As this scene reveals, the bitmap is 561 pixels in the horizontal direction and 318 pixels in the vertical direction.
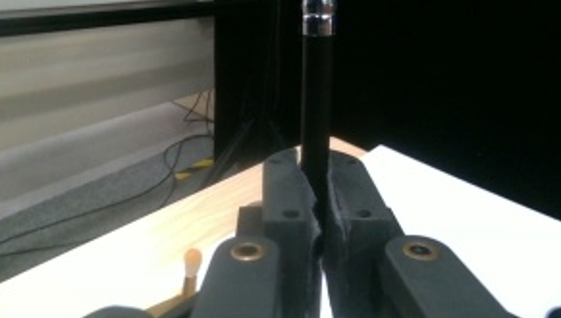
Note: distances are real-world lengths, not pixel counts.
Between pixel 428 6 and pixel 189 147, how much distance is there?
126.6 centimetres

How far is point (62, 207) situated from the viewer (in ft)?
4.808

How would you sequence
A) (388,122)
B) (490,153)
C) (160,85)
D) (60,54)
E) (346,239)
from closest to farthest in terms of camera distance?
(346,239)
(490,153)
(388,122)
(60,54)
(160,85)

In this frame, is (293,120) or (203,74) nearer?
(293,120)

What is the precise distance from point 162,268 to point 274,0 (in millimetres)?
1156

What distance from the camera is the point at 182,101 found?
6.766ft

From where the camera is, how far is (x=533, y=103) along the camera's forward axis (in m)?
0.909

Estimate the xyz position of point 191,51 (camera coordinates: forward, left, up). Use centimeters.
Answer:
(171.3, 36.6, 44.4)

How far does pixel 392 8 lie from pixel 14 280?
101.6 centimetres

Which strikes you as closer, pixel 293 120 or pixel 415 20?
pixel 415 20

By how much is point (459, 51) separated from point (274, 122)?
0.746 m

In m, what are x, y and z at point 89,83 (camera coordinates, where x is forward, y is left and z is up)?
(1.406, 0.651, 0.256)

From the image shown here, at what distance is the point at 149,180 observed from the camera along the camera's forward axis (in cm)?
168.0

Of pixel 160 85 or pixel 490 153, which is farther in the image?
pixel 160 85

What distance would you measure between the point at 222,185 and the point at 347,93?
0.824 meters

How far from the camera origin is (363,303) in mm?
80

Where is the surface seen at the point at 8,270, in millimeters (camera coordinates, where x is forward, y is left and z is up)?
(1192, 792, -326)

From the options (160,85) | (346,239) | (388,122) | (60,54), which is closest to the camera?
(346,239)

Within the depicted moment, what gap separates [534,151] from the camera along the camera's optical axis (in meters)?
0.932

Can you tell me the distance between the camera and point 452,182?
580 millimetres

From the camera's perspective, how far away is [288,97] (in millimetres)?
1503

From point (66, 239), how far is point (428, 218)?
3.986ft

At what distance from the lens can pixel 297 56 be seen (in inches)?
54.88
